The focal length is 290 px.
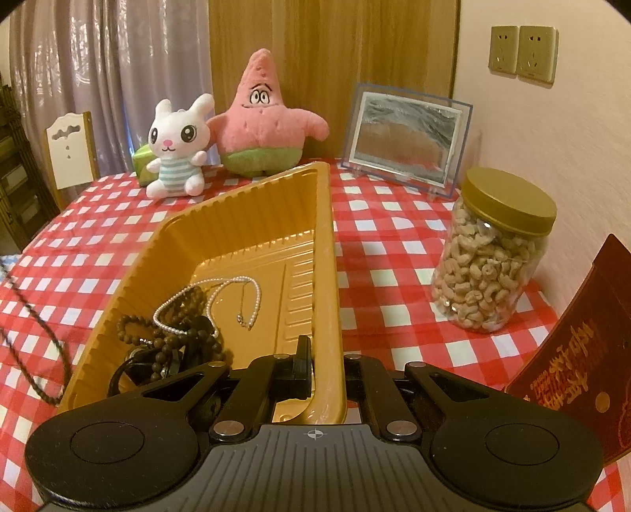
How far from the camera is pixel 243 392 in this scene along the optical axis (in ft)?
0.231

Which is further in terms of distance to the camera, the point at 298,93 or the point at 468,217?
the point at 298,93

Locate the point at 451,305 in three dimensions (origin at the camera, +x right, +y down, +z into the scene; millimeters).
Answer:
(130, 31, 260)

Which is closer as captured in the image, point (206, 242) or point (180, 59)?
point (206, 242)

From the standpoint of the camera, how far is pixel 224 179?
20.18 inches

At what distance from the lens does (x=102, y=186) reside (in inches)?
21.03

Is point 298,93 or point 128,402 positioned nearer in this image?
point 128,402

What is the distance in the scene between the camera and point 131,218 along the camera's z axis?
42.2 centimetres

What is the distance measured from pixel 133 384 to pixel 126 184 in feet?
1.777

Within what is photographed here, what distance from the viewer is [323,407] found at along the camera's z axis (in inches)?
3.55

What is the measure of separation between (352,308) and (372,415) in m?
0.222

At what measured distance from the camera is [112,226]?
40.5 centimetres

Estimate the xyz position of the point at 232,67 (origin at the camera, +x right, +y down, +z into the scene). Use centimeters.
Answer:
(-16.1, -39.9, 45.4)

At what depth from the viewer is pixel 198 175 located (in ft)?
1.461

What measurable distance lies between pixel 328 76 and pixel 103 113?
1401 millimetres

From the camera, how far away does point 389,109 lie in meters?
0.444

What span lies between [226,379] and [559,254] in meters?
0.367

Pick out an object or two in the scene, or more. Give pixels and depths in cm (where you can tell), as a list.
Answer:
- orange plastic tray (252, 209): 28.0 cm
- white rabbit plush (178, 150): 41.0 cm
- pink star plush (260, 118): 43.2 cm
- red booklet (580, 355)
- cashew jar (493, 252): 21.2 cm
- white pearl necklace (258, 295)
